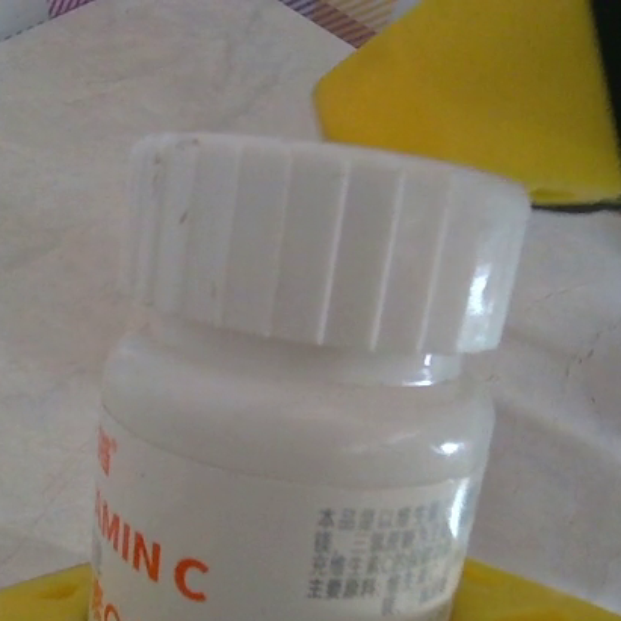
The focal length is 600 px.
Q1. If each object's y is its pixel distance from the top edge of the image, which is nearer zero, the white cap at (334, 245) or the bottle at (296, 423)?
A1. the white cap

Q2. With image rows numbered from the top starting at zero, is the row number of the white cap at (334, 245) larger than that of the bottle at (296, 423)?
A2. no

